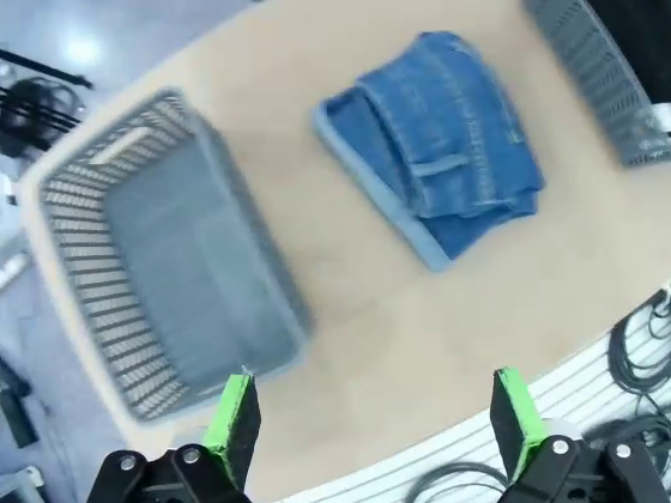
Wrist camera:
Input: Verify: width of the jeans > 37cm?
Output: No
